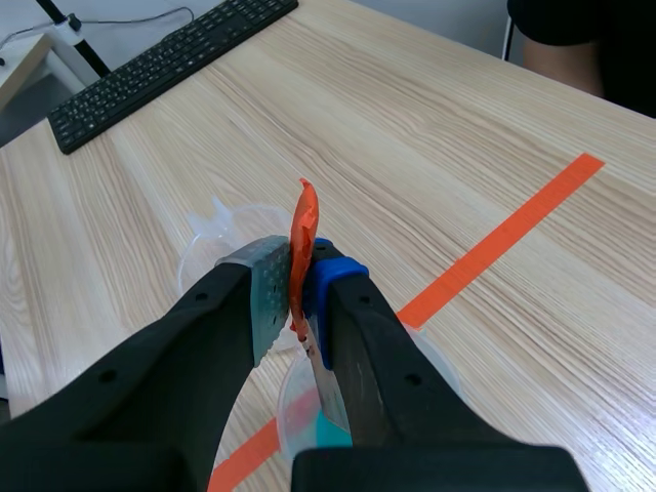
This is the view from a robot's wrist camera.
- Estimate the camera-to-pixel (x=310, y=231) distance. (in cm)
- Roughly 11.1 centimetres
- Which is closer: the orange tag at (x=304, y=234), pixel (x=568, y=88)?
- The orange tag at (x=304, y=234)
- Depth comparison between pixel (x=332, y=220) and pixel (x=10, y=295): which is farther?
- Pixel (x=10, y=295)
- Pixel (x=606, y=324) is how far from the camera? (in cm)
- Roughly 27.0 centimetres
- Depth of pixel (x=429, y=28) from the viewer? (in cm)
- Roughly 76.1 centimetres
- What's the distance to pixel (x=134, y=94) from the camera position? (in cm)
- Roughly 59.1 centimetres
